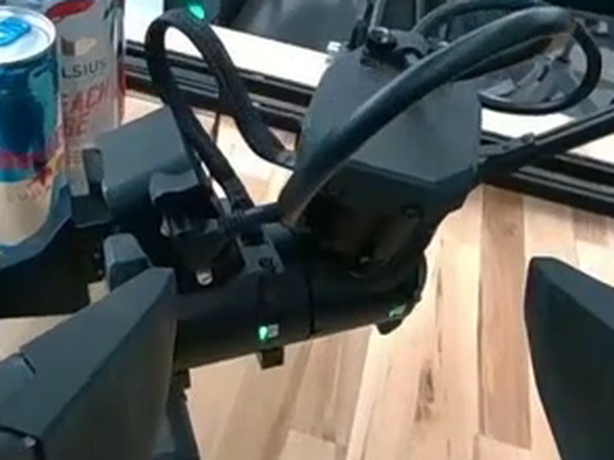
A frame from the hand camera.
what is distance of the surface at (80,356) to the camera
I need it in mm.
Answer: 74 millimetres
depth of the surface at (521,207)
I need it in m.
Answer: 0.723 metres
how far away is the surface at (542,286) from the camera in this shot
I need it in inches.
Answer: 3.9 inches
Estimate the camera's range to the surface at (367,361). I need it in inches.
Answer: 21.8 inches
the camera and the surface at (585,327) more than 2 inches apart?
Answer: yes
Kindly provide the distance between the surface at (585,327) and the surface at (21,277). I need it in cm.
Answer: 26.1 centimetres
